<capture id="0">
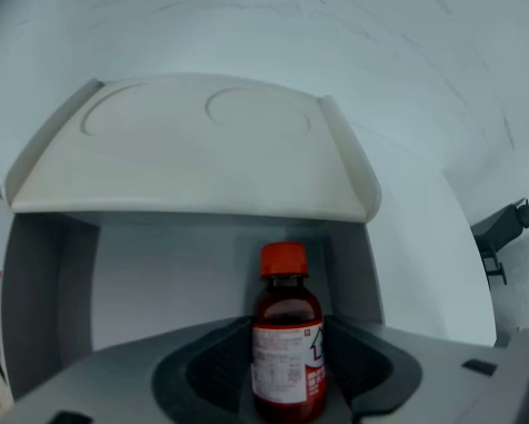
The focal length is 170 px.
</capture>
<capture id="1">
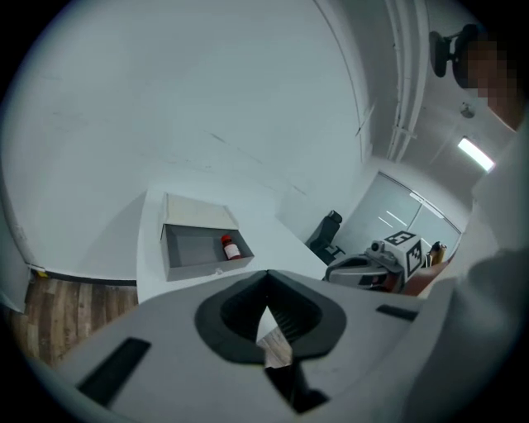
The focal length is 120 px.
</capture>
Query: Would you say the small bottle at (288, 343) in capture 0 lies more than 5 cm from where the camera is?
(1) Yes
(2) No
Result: (1) Yes
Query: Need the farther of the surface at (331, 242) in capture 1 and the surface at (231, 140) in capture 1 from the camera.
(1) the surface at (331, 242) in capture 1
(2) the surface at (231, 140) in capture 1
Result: (1) the surface at (331, 242) in capture 1
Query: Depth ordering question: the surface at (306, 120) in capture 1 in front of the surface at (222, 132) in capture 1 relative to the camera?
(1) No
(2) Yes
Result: (1) No
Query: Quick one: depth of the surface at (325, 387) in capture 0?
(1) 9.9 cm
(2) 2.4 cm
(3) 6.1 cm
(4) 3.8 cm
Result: (3) 6.1 cm
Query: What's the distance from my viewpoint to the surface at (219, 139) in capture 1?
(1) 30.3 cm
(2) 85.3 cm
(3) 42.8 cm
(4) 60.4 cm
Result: (3) 42.8 cm
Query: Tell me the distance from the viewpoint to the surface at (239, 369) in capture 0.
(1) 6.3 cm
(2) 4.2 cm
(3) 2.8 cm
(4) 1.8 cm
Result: (1) 6.3 cm
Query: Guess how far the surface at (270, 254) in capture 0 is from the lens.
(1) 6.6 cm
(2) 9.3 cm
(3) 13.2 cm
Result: (2) 9.3 cm
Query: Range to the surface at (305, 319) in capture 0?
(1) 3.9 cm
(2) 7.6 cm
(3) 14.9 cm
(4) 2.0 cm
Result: (2) 7.6 cm
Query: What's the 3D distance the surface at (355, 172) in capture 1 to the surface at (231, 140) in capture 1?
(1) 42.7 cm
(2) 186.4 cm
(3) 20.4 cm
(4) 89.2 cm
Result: (2) 186.4 cm
